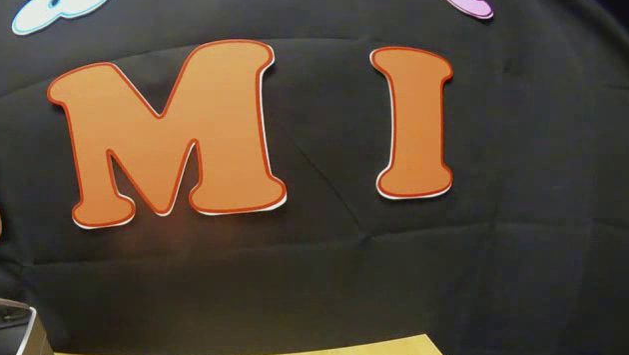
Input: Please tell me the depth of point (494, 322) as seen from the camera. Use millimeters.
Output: 652
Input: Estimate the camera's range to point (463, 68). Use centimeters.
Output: 53.0
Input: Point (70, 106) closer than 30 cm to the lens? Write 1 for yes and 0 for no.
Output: 0
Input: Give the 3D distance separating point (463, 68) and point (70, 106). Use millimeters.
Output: 689
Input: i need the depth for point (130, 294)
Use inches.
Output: 19.2
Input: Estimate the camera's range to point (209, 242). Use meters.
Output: 0.499
